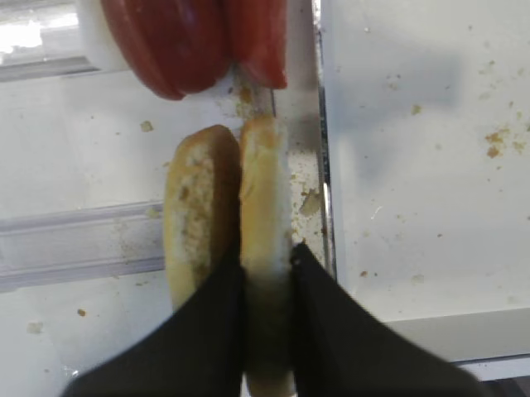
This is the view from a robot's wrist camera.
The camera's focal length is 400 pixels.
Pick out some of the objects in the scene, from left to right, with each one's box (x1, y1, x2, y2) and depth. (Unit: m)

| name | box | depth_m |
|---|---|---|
| red tomato | [102, 0, 230, 99] | 0.133 |
| red tomato | [224, 0, 287, 88] | 0.125 |

